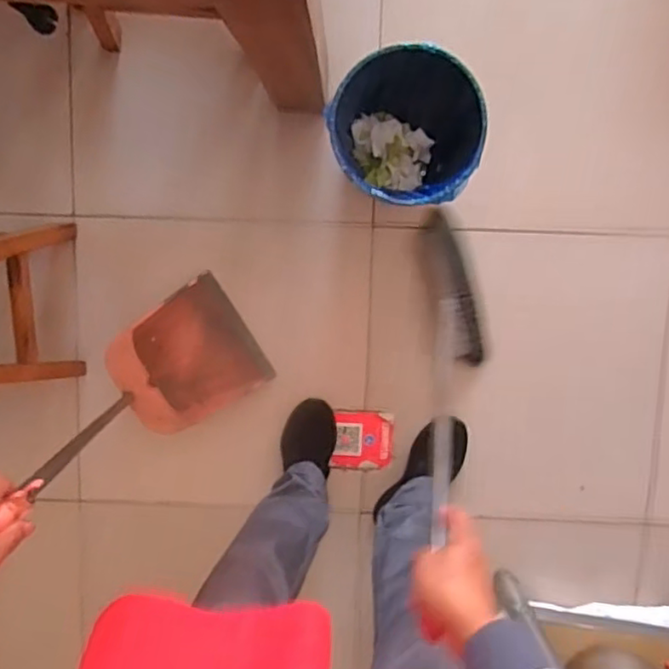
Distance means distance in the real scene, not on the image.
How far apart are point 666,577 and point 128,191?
4.887ft

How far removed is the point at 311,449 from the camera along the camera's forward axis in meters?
1.331

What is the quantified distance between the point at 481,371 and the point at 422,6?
735mm

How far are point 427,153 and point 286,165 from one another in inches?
11.11

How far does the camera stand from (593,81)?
4.133ft

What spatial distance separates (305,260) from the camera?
1.308 m

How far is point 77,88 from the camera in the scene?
125.7 centimetres

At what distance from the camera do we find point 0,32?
4.096 feet

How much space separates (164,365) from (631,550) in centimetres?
108.0

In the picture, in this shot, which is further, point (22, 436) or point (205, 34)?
point (22, 436)

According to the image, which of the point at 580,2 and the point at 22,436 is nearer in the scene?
the point at 580,2

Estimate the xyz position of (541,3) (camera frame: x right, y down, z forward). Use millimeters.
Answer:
(399, -637, 1216)

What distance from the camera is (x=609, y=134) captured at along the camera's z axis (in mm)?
1279

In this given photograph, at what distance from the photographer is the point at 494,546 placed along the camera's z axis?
52.60 inches

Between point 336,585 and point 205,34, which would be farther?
point 336,585

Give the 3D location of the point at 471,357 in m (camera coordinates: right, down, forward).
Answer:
(0.289, 0.049, 1.328)

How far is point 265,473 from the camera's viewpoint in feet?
4.338

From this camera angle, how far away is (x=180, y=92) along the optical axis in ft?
4.073

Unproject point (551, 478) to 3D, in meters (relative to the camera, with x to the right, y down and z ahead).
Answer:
(0.454, 0.301, 1.318)

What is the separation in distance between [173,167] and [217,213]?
0.126m

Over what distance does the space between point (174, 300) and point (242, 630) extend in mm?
770
